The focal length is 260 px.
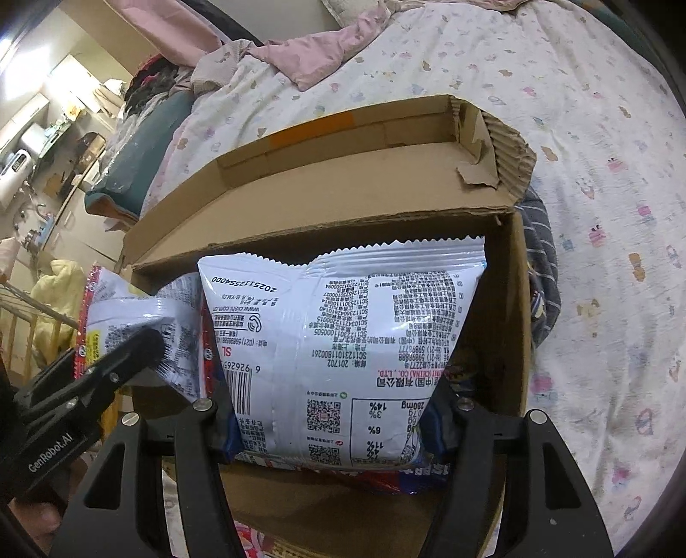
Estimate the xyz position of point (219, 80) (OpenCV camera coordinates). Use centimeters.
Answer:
(-29.3, -53.3, 48.6)

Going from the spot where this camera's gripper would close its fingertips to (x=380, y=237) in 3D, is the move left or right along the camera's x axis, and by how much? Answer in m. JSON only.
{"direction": "right", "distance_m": 0.021}

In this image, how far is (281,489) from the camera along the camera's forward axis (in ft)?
0.527

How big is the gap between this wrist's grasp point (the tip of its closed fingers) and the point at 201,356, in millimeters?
75

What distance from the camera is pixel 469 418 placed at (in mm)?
65

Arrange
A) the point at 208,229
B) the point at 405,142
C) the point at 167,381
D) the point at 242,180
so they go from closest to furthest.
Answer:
the point at 167,381 → the point at 208,229 → the point at 405,142 → the point at 242,180

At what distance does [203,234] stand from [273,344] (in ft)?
0.449

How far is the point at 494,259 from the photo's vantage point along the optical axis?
10.8cm

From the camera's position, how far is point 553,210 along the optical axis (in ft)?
0.576

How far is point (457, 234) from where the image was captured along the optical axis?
0.353 feet

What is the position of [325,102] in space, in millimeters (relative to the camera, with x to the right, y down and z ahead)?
(-13, -331, 397)

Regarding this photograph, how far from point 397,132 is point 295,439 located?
10.33 inches

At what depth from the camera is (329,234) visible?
0.393 ft

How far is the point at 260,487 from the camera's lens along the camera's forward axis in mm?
161

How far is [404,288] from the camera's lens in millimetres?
78

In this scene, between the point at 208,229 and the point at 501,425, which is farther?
the point at 208,229

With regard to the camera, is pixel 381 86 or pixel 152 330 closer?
pixel 152 330

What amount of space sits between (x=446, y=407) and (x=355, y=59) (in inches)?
25.60

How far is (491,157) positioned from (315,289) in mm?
116

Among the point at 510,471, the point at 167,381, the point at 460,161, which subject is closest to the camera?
the point at 510,471

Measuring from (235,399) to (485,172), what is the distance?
0.147m

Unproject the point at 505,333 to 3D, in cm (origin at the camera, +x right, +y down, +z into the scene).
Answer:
(7.7, 2.1, 9.9)

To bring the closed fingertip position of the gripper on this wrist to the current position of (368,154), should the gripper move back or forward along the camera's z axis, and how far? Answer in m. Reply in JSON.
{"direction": "forward", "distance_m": 0.099}

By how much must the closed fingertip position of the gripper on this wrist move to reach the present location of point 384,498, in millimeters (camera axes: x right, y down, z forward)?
(37, 118, 14)

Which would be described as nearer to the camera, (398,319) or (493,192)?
(398,319)

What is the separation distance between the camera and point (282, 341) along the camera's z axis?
0.244ft

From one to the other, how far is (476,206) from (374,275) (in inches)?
2.04
